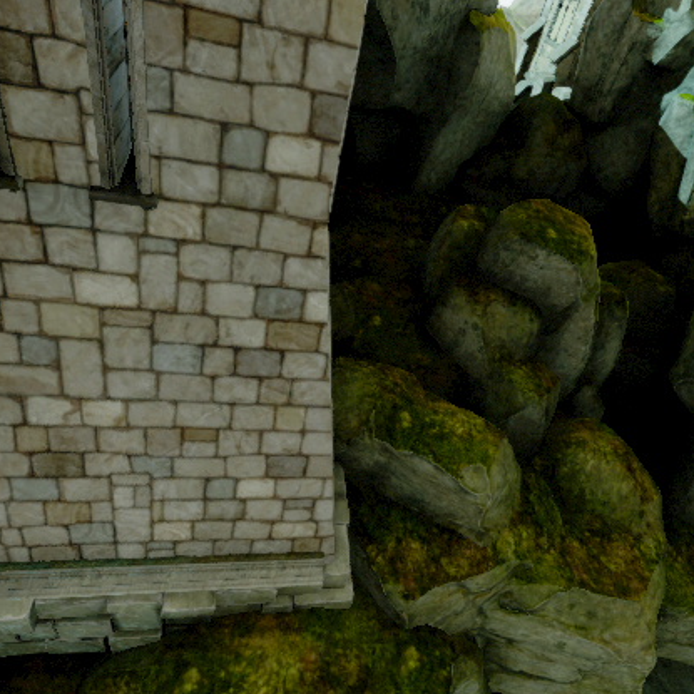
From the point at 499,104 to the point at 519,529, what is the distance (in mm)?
11835

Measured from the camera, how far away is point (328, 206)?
4730mm

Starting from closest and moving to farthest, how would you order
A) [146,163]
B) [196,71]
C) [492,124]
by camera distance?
[196,71]
[146,163]
[492,124]

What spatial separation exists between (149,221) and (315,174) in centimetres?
145

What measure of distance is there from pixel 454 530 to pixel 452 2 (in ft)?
38.5

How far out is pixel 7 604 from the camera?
21.4 feet

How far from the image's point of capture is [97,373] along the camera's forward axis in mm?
5394

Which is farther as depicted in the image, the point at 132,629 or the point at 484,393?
the point at 484,393

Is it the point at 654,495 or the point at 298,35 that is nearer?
the point at 298,35

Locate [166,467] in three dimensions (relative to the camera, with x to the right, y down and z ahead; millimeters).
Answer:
(-1948, 1315, 6146)

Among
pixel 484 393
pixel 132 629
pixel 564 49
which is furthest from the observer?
pixel 564 49

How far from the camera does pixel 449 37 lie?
506 inches

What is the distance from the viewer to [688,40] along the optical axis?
1268 cm

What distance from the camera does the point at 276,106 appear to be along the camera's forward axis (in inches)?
162

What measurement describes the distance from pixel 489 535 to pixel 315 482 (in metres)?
3.19

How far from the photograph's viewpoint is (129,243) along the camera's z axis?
15.5 ft

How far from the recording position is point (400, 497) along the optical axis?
331 inches

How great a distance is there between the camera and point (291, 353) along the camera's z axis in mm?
5530

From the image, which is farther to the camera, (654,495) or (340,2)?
(654,495)

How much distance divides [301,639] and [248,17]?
7.08 metres

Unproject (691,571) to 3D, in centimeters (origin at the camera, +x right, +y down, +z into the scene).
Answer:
(608, 393, 897)

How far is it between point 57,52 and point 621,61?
14.8 meters

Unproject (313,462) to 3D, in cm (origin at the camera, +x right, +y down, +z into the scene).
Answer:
(-36, 135, 639)
